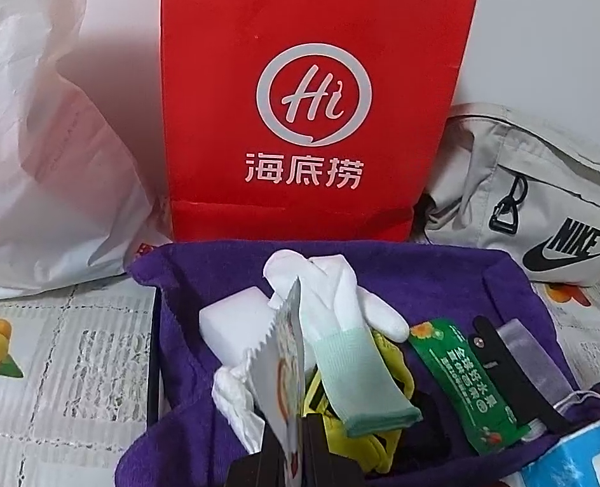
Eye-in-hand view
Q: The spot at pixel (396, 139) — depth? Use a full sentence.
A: Along the camera's viewing axis, the spot at pixel (396, 139) is 0.310 meters out.
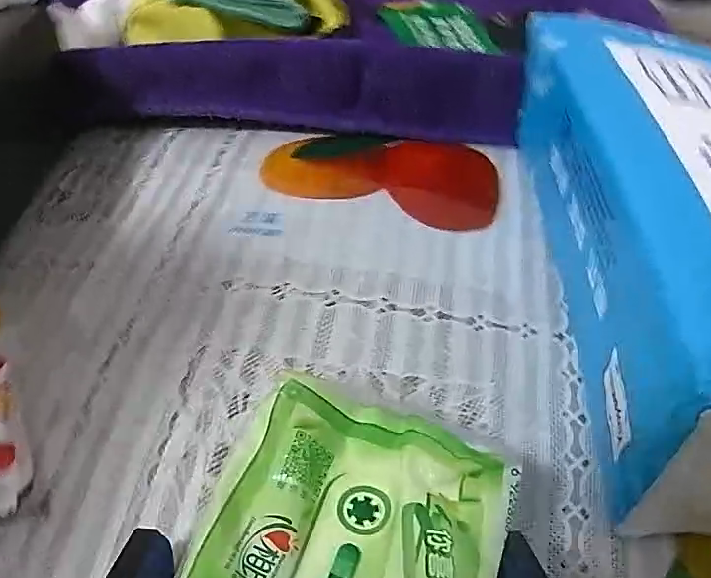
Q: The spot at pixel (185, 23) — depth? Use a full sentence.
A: Along the camera's viewing axis, the spot at pixel (185, 23) is 0.234 meters out.
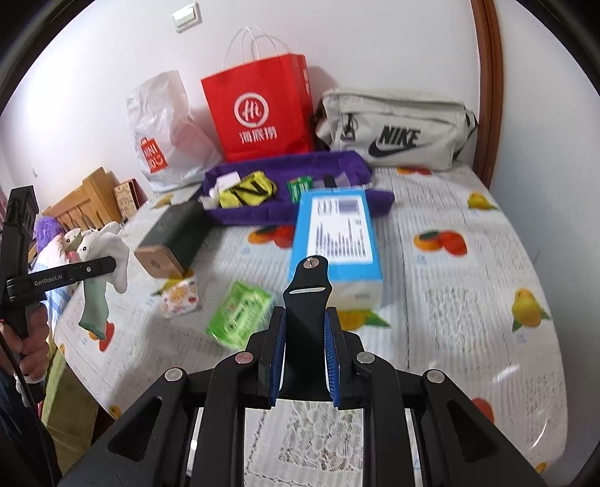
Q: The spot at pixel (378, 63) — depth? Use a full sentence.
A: Along the camera's viewing axis, the spot at pixel (378, 63) is 0.410 meters out.
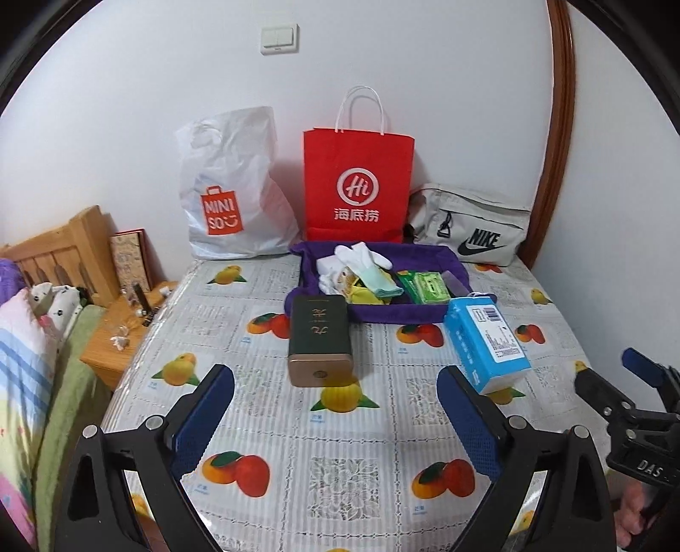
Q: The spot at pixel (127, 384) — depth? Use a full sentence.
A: Along the camera's viewing axis, the spot at pixel (127, 384) is 0.297 meters out.
